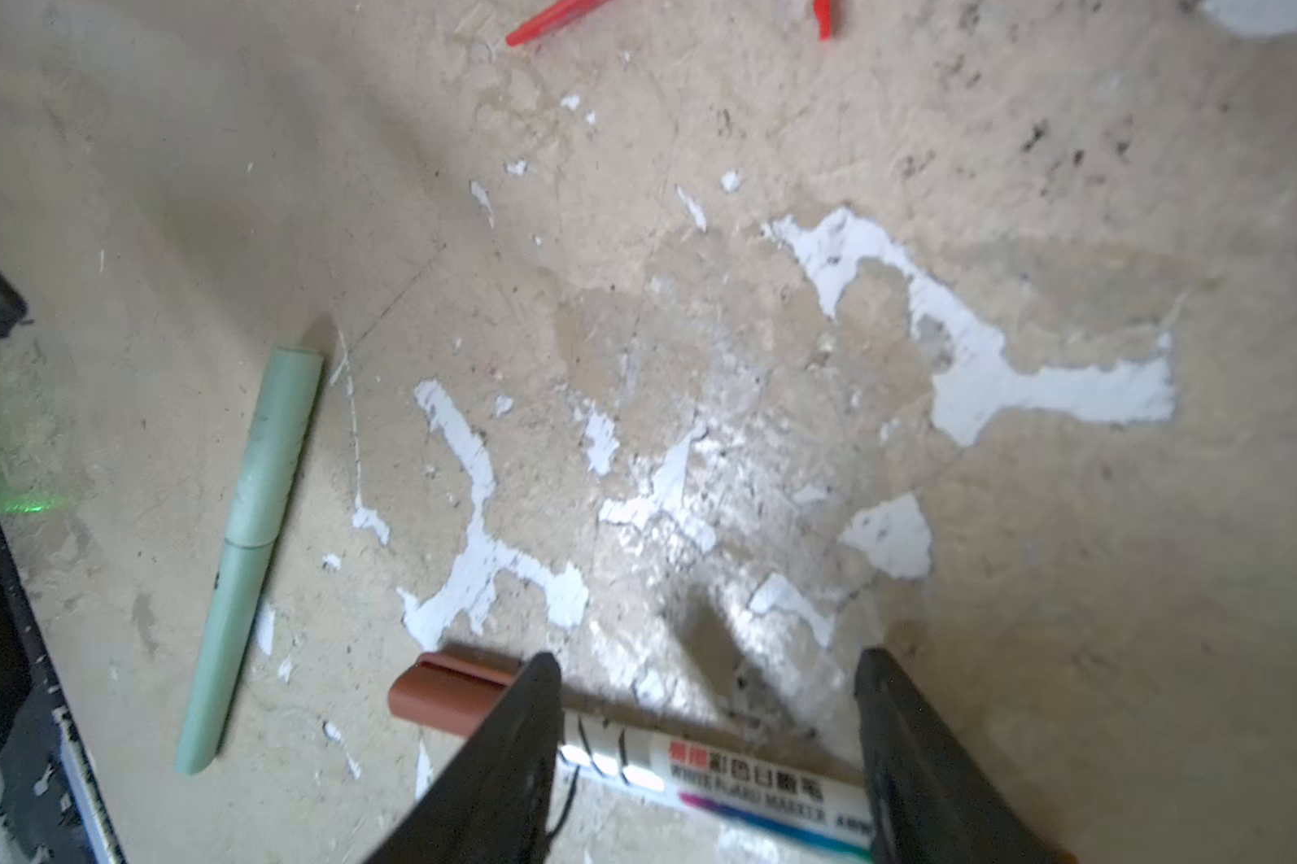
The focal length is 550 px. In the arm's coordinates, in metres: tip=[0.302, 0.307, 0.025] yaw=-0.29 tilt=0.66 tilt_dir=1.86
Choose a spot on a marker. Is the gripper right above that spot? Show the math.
Marker: pixel (727, 772)
Spot straight below the gripper: (735, 654)
Offset right in the picture ≈ 0.000 m
Offset up in the picture ≈ -0.020 m
Picture right, in the arm's axes = (cos(yaw), sin(yaw)) = (cos(-0.29), sin(-0.29)) = (0.958, -0.286)
Picture up, in the arm's axes = (-sin(yaw), cos(yaw)) = (0.286, 0.958)
Move = offset right × picture right + offset up × picture up = 0.000 × (0.958, -0.286) + (-0.020) × (0.286, 0.958) = (-0.006, -0.019) m
Target = tip + move = (0.302, 0.307) + (-0.006, -0.019) = (0.296, 0.288) m
Distance to move = √((-0.006)² + (-0.019)²) = 0.01992 m
Lined up (within 0.02 m)? 0.01992 < 0.02, so yes
